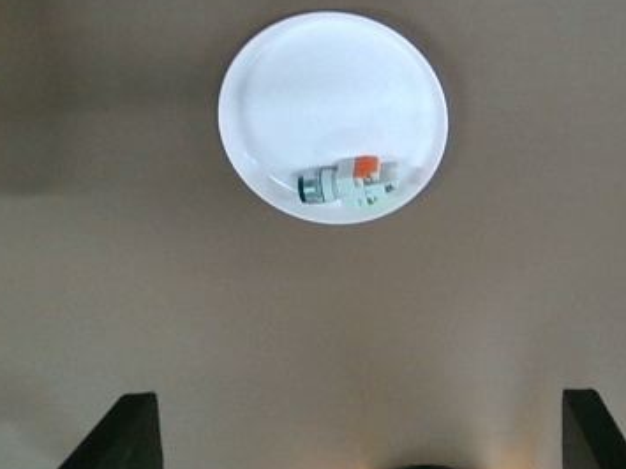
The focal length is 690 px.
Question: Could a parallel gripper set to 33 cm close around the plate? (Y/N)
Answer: Y

